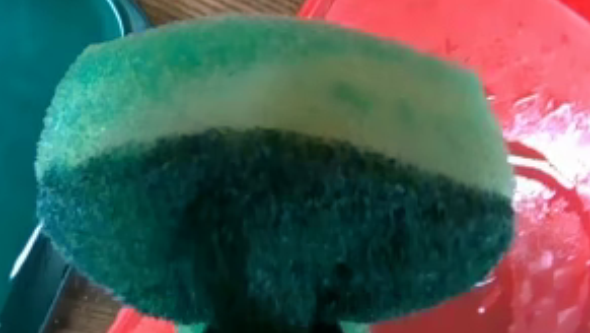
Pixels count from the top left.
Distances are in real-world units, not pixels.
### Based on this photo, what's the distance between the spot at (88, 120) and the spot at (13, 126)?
Looks like 0.146 meters.

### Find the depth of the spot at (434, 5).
About 0.227 meters.

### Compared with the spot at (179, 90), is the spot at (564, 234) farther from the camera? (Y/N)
Y

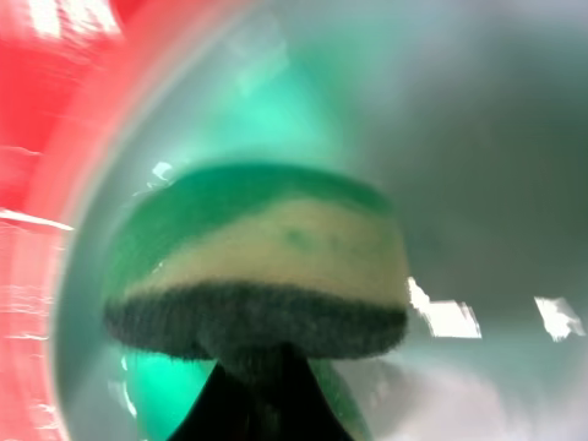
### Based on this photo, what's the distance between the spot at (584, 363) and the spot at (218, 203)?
Looks like 0.109 meters.

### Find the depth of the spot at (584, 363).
About 0.113 meters.

